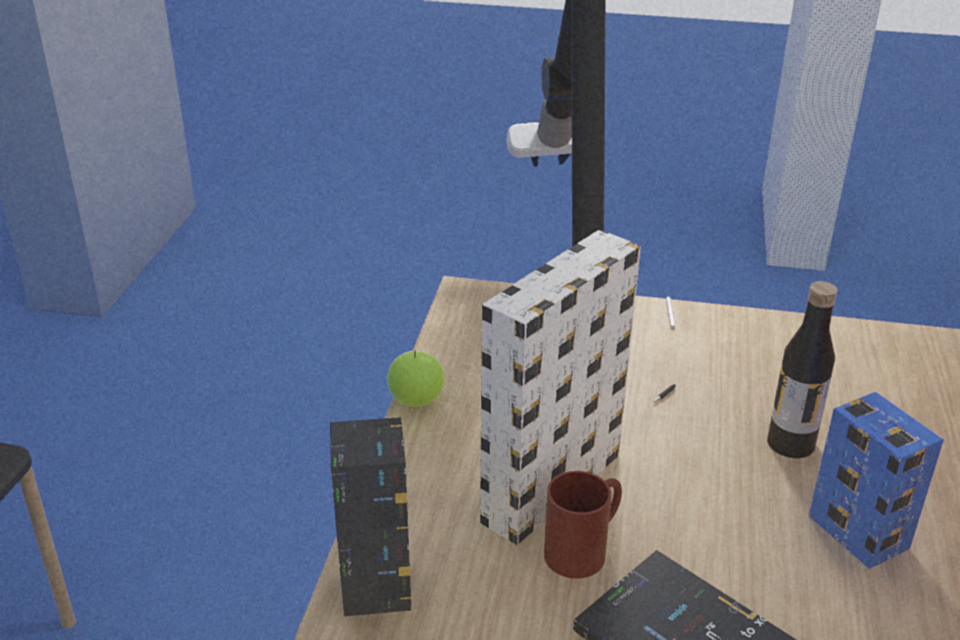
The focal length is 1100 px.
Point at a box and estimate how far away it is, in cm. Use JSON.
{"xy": [554, 378], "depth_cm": 116.5}
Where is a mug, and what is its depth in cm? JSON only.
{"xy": [579, 532], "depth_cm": 116.4}
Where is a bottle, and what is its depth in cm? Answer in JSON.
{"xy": [804, 378], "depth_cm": 130.6}
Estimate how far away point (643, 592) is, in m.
1.165
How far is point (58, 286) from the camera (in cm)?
323.8
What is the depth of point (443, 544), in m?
1.244
